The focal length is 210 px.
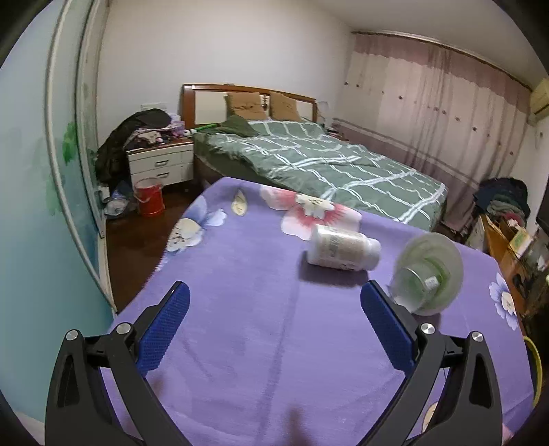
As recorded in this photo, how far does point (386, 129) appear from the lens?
100.03 inches

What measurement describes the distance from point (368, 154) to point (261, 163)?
1.265m

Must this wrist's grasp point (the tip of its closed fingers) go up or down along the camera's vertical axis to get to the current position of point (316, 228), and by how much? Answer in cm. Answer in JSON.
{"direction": "up", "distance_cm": 3.2}

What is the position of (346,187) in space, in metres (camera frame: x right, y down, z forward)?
(0.344, -0.181, 0.928)

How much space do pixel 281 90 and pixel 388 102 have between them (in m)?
1.601

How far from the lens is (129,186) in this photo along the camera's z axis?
1.443 m

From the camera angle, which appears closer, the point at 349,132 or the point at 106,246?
the point at 106,246

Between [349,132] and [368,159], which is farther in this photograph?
[349,132]

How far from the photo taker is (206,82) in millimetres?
1719

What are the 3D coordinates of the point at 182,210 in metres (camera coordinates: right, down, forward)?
(-0.738, -0.129, 1.625)

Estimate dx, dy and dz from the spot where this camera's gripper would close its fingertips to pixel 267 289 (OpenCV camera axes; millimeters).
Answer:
(-4, 29, 77)

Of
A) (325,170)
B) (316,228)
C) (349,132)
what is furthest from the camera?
(349,132)

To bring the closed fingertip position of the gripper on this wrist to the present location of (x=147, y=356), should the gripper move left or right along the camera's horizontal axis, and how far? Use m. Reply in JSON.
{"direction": "left", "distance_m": 0.047}

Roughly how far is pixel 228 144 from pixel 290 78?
66.53 inches

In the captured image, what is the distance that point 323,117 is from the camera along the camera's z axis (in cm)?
295.6

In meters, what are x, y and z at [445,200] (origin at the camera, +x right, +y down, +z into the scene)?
(1.506, -0.223, 1.367)

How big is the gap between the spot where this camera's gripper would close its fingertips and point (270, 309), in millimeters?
72

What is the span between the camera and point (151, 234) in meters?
1.340

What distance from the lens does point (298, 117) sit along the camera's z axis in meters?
2.333

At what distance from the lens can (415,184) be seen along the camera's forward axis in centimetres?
129.9

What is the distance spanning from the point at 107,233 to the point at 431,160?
3.656 meters

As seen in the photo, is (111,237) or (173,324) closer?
(173,324)

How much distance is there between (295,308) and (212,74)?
2.316 meters

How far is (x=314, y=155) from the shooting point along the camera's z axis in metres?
1.362

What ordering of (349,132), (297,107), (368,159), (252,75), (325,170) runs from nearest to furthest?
(325,170) → (368,159) → (252,75) → (297,107) → (349,132)

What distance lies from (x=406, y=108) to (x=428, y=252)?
3.136 meters

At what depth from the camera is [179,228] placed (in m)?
0.293
